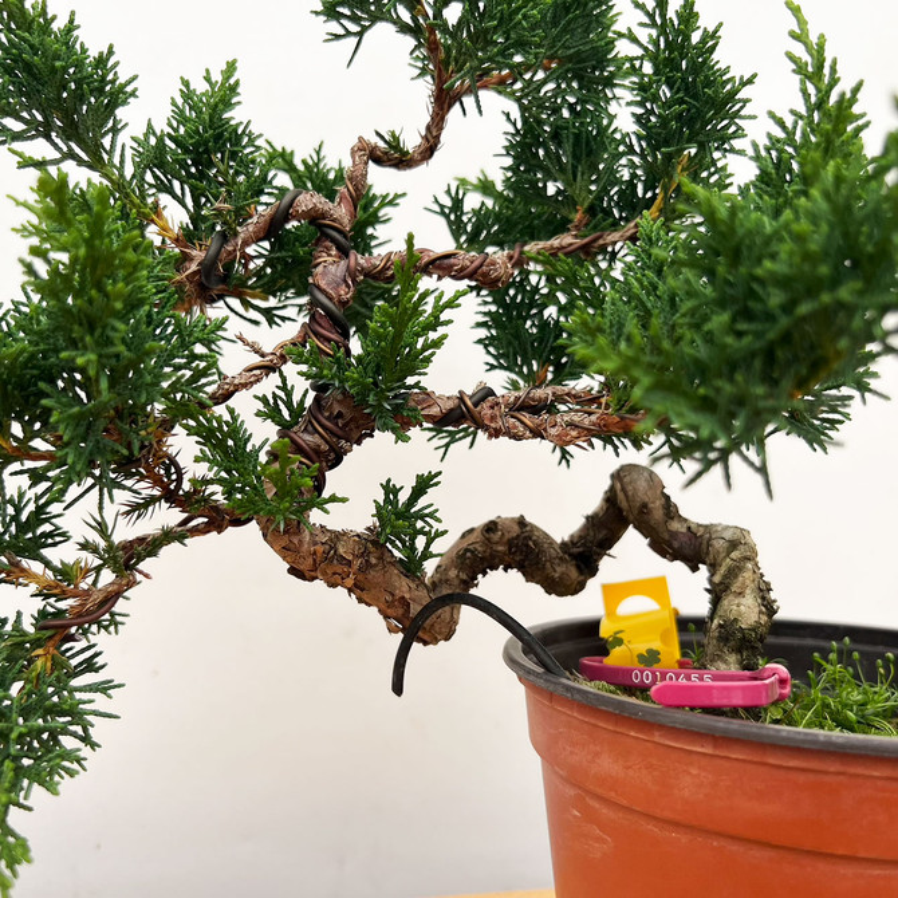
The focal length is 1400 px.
I need to know which is nearer the camera, the pink plastic tag at (697, 684) or the yellow plastic tag at (639, 625).
=> pink plastic tag
Would the black wire stake at (485, 610) go between two walls 7 centimetres apart? Reply YES or NO.
=> YES
Judging by the image, how wide do you think the yellow plastic tag at (639, 625) is? [cm] Number only.
=> 2
